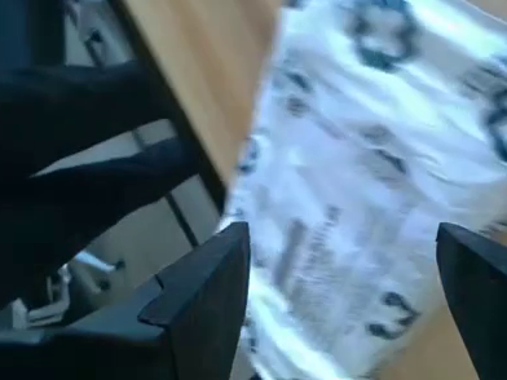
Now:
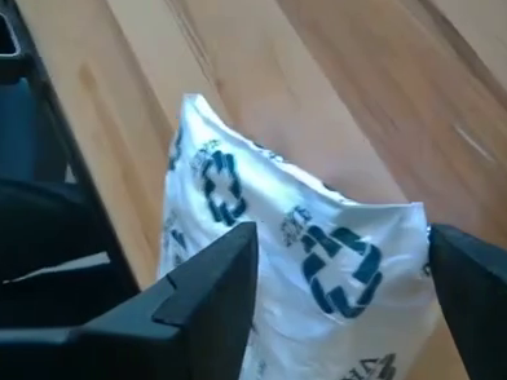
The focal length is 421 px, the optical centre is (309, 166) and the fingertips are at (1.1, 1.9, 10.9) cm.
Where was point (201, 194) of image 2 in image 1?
[347, 36]
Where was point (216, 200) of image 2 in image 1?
[370, 44]
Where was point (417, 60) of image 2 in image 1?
out of view
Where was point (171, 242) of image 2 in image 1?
[287, 85]
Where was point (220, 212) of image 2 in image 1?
[375, 57]
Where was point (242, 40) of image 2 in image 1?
out of view
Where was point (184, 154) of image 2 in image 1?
out of view
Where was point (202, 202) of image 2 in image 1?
[347, 44]
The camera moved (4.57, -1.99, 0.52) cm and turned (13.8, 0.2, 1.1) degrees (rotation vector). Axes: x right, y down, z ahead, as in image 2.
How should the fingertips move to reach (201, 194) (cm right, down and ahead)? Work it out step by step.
Match in image 1: (347, 36)
Lens distortion: small
Without the rotation = (347, 36) rotated by (-13.8, -0.2, -1.1) degrees = (342, 141)
Disparity in x = 342 - 201 = 141 px
Pixels from centre = 342 - 309 = 33 px
Depth = (focal length * move right - pixels from centre * move ahead) / disparity = (421 * 4.57 - 33 * 0.52) / 141 = (1923.97 - 17.16) / 141 = 1906.81 / 141 = 13.5 cm
Right of the camera = (x - centre x) * depth / focal length = (201 - 309) * 13.5 / 421 = -3.5 cm
Down from the camera = (y - centre y) * depth / focal length = (194 - 166) * 13.5 / 421 = 0.9 cm
From the fingertips = (right, down, depth) - fingertips = (-3.5, 0.9, 13.5) - (1.1, 1.9, 10.9) = (-4.6, -1.0, 2.6) cm
Is that point where the fingertips would close? no
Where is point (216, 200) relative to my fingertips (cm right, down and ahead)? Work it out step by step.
Match in image 1: (370, 44)
Lens distortion: small
Without the rotation = (370, 44) rotated by (-13.8, -0.2, -1.1) degrees = (365, 148)
Disparity in x = 365 - 216 = 149 px
Pixels from centre = 365 - 309 = 56 px
Depth = (focal length * move right - pixels from centre * move ahead) / disparity = (421 * 4.57 - 56 * 0.52) / 149 = (1923.97 - 29.12) / 149 = 1894.85 / 149 = 12.7 cm
Right of the camera = (x - centre x) * depth / focal length = (216 - 309) * 12.7 / 421 = -2.8 cm
Down from the camera = (y - centre y) * depth / focal length = (200 - 166) * 12.7 / 421 = 1.0 cm
From the fingertips = (right, down, depth) - fingertips = (-2.8, 1.0, 12.7) - (1.1, 1.9, 10.9) = (-3.9, -0.9, 1.8) cm
Is that point where the fingertips would close? no
